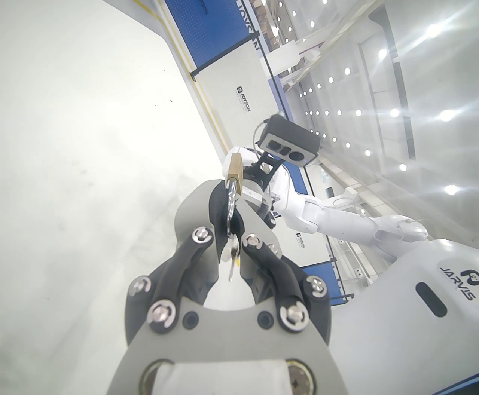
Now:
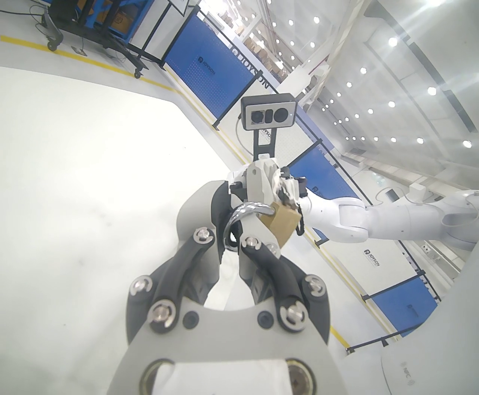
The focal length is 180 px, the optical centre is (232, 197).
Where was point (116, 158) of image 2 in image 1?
[98, 97]
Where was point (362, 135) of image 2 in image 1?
[324, 133]
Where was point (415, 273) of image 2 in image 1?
[329, 258]
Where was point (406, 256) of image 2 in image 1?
[326, 243]
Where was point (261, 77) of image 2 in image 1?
[256, 40]
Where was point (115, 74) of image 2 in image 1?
out of view
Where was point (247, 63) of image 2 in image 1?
[246, 18]
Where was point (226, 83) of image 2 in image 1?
[216, 29]
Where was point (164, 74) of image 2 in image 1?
out of view
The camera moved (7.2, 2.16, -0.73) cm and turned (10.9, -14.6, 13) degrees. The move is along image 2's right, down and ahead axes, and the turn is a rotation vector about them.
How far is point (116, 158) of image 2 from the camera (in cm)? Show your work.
Same point in image 1: (98, 97)
Lens distortion: too large to triangulate
Estimated depth ≈ 35.3 cm
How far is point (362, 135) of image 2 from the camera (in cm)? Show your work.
Same point in image 1: (324, 133)
Lens distortion: small
Corrected for the turn = (324, 133) rotated by (-10.9, 14.6, -13) degrees = (367, 136)
Shift in x = 367 - 362 = 5 px, too small to triangulate
Estimated depth ≈ 651.5 cm
